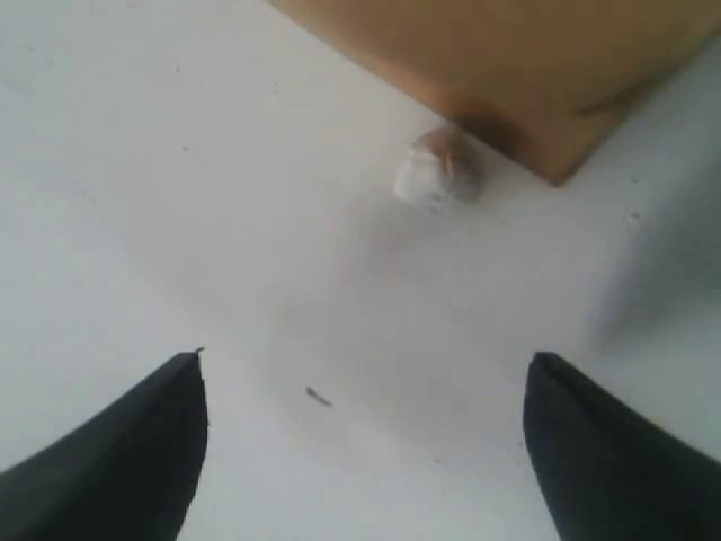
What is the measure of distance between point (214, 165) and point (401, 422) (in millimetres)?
85

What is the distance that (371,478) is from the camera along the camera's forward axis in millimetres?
142

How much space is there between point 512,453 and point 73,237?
0.132 meters

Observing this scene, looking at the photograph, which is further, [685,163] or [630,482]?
[685,163]

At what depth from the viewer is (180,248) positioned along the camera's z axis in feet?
0.504

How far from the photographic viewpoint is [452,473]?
0.455ft

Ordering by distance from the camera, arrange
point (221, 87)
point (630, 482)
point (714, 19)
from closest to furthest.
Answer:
point (630, 482) → point (714, 19) → point (221, 87)

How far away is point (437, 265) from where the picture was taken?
0.141 m

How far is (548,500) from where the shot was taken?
0.354ft

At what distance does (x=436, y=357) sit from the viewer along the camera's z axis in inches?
5.52

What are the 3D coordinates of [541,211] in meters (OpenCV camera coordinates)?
(0.045, -0.008, 0.136)

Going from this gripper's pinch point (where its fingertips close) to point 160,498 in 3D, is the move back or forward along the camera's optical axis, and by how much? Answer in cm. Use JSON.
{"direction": "back", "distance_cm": 2.3}

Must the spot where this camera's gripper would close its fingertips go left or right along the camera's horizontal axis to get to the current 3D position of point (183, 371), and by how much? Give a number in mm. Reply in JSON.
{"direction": "left", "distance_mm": 35}

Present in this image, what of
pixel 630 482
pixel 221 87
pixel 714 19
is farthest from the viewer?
pixel 221 87

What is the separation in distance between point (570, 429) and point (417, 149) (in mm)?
70

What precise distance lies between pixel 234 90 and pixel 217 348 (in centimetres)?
7.0

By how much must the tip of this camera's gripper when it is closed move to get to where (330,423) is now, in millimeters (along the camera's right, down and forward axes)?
(-9, 14, 25)

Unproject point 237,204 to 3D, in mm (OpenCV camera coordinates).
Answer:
(-33, -11, 151)

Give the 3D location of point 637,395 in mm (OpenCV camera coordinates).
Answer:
(65, 35, 131)

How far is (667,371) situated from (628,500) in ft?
0.205

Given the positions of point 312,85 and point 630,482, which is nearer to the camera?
point 630,482

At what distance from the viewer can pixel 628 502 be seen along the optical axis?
78 mm

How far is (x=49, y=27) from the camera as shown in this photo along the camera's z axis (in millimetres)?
162

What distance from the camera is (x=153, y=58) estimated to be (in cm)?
15.6

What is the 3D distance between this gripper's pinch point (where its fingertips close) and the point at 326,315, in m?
0.031

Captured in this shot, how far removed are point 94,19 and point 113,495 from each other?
0.134m
